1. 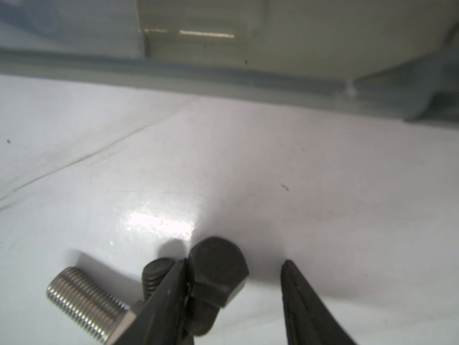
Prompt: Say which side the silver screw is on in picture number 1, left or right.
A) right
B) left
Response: B)

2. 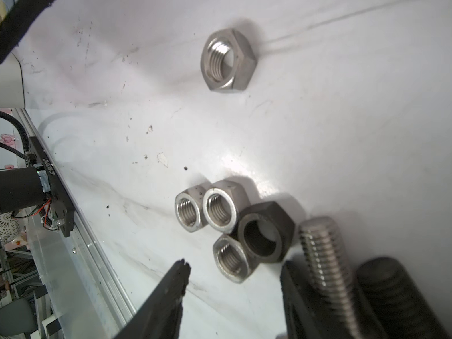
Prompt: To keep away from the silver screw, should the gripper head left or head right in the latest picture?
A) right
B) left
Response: B)

